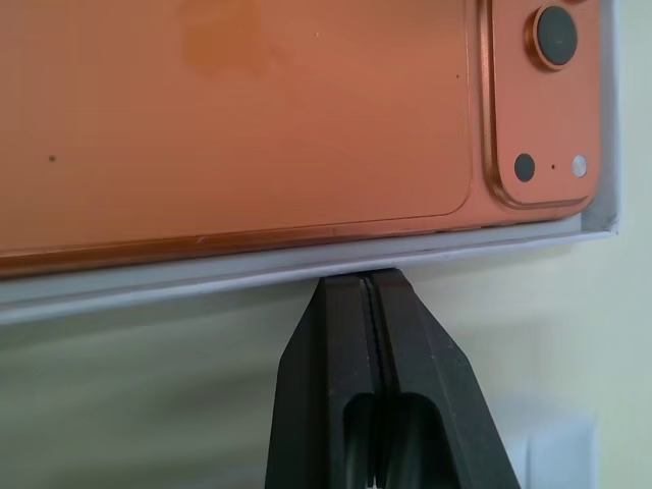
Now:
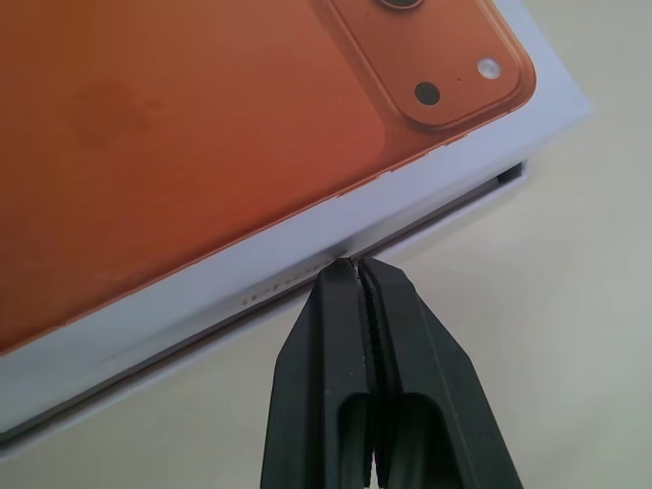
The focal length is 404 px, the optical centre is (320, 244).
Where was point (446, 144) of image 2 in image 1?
moved
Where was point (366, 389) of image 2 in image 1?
on the gripper
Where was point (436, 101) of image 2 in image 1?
moved
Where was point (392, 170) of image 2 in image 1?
moved
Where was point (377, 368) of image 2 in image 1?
on the gripper
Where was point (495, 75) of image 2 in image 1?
moved
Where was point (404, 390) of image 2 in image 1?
on the gripper
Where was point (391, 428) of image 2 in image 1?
on the gripper
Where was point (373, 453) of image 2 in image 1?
on the gripper
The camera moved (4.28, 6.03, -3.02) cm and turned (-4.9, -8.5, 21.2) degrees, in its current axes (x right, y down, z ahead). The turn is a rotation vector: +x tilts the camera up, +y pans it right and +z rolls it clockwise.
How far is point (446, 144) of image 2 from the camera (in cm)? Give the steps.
Match in image 1: it moved, so can't triangulate
Depth by eye ≈ 9.3 cm
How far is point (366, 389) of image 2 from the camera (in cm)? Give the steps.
Match in image 1: it moves with the camera, so can't triangulate
Depth by eye ≈ 5.8 cm
